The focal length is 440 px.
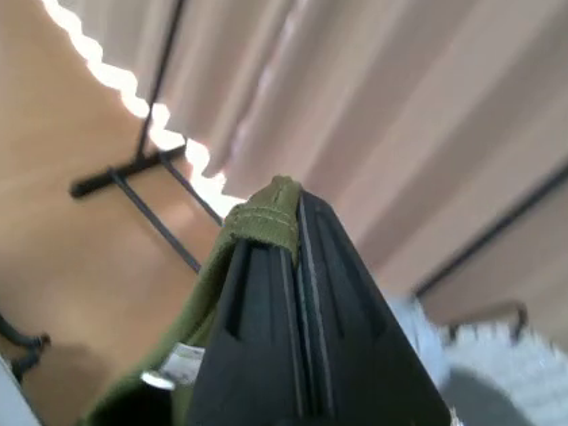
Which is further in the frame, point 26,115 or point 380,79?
point 26,115

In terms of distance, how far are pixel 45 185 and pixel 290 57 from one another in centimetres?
68.6

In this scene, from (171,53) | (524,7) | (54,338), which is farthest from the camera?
(171,53)

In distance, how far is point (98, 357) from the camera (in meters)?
0.872

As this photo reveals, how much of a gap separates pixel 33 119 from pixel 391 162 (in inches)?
38.69

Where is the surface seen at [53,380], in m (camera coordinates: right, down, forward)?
(-0.449, 0.327, 0.811)

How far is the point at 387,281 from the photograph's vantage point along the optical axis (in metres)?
1.091

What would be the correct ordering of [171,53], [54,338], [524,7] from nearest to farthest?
[524,7], [54,338], [171,53]

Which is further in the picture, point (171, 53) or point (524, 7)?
point (171, 53)

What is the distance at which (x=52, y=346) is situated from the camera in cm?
84.9

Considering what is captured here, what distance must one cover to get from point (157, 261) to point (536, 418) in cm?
85.4

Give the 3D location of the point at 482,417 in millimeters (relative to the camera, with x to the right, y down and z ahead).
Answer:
(389, 402, 867)

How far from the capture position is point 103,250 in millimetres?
1026

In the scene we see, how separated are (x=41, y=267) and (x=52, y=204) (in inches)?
7.01

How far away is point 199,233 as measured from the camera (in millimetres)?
1165

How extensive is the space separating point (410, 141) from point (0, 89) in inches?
45.06

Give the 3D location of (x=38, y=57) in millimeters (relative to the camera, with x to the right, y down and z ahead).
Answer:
(-788, -501, 1355)

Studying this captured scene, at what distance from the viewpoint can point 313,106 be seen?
0.997 meters

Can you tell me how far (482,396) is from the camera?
2.796 feet

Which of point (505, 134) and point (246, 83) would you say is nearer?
point (505, 134)

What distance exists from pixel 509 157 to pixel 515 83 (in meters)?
0.132

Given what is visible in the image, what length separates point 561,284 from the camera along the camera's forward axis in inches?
32.23

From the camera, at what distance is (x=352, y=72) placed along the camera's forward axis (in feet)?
2.935
